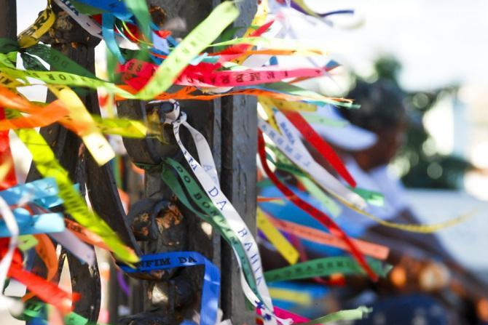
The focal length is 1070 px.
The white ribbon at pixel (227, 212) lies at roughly 70.5cm from the camera.
